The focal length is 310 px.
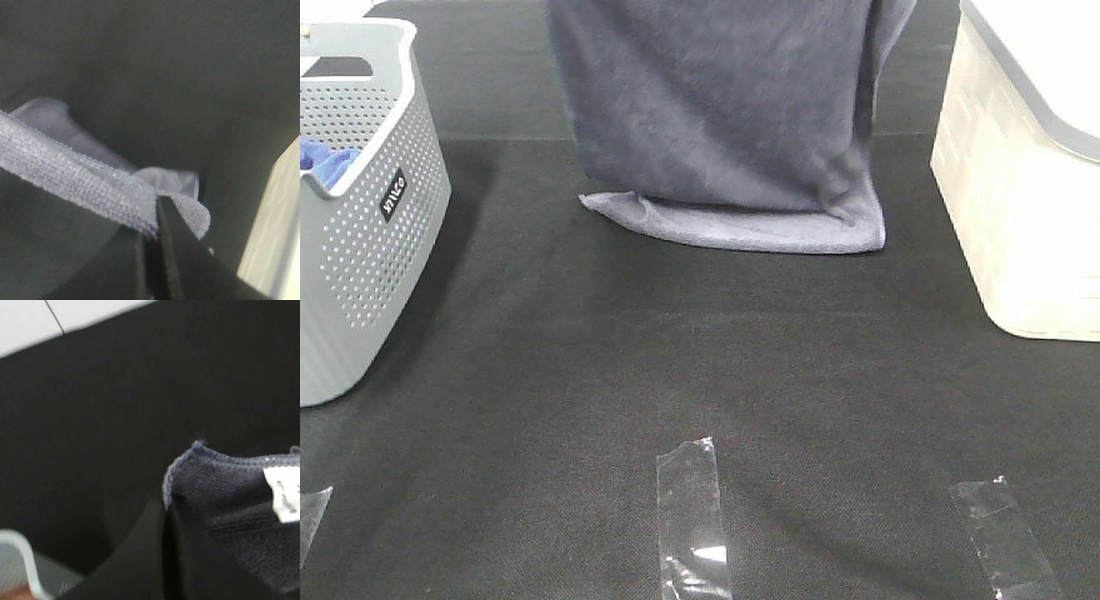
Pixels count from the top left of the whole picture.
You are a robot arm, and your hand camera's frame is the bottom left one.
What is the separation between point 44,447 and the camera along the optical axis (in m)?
0.632

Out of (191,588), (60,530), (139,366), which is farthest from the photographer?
(139,366)

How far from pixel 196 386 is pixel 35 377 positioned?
0.397 metres

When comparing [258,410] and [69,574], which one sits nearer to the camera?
[69,574]

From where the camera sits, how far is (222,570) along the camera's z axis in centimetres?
7.0

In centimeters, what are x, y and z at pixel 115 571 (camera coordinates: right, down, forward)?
(-0.8, 2.7, 7.1)

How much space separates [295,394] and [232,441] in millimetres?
150

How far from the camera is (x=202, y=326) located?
0.701 meters

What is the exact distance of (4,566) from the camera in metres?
0.433

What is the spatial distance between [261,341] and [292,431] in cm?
22.9

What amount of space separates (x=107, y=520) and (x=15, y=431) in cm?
31.2

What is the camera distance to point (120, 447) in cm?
58.6

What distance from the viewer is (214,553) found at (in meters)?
0.078

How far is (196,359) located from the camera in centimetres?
65.2

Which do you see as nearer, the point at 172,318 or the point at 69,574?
the point at 69,574

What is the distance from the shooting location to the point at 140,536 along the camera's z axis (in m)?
0.088

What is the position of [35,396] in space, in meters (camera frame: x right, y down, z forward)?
(-0.262, -0.123, 0.719)
